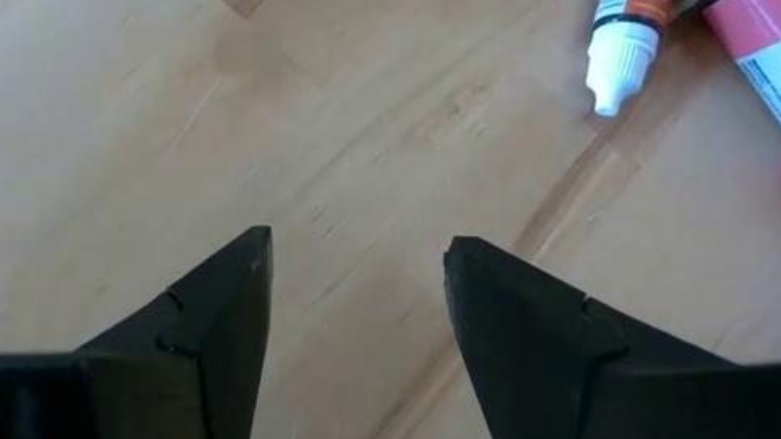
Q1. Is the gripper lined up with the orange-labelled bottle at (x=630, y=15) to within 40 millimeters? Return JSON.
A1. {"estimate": false}

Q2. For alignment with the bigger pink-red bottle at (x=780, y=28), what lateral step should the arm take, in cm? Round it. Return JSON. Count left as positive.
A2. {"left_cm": -12}

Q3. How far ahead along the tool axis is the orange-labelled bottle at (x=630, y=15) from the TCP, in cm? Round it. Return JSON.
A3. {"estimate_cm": 6}

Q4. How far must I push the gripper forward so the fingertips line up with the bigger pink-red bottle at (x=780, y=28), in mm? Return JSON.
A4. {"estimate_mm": 48}

